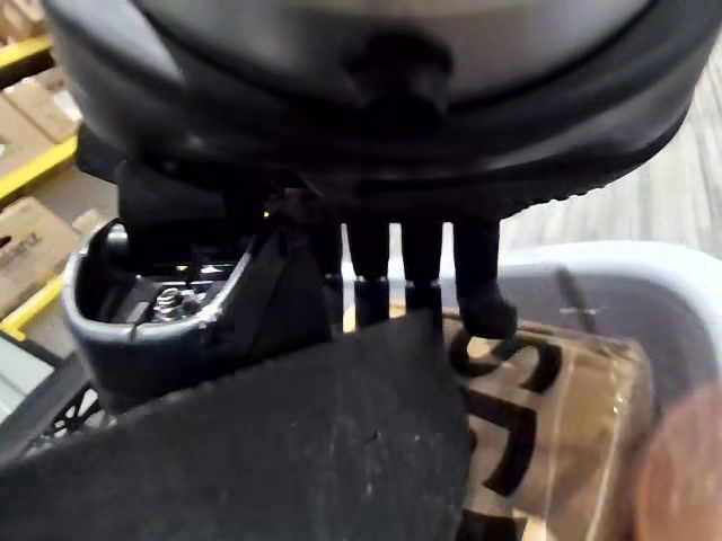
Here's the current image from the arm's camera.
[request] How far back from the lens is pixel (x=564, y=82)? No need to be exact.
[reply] Approximately 5 cm.
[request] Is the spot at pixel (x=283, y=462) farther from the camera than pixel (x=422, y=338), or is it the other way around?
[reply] Pixel (x=422, y=338) is farther.
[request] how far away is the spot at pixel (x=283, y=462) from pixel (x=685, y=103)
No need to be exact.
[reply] The distance is about 10 cm.
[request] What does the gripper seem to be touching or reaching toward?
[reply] A brown cardboard box
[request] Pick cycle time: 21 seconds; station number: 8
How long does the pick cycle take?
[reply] 21 seconds
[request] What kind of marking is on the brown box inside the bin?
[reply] It has big, bold black printed markings on it.
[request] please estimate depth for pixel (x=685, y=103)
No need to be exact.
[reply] Close to 6 cm.
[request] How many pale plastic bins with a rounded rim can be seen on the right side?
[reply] There is one pale bin on the right.
